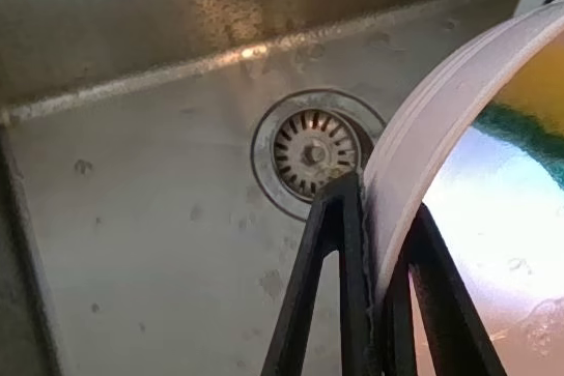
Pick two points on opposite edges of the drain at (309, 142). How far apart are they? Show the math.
True size ≈ 10.3 cm
Endpoints: (261, 186), (357, 100)
Size in the image = √((357 - 261)² + (186 - 100)²) = 129 px
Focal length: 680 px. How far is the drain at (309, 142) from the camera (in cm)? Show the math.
Distance from the camera = focal length · true size / size in the image = 680 · 10.3 / 129 = 54.3 cm
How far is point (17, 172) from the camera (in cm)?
48.9
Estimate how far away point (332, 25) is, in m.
0.542
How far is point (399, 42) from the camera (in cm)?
55.3
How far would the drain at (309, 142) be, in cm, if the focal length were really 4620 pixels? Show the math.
Distance from the camera = focal length · true size / size in the image = 4620 · 10.3 / 129 = 368.9 cm
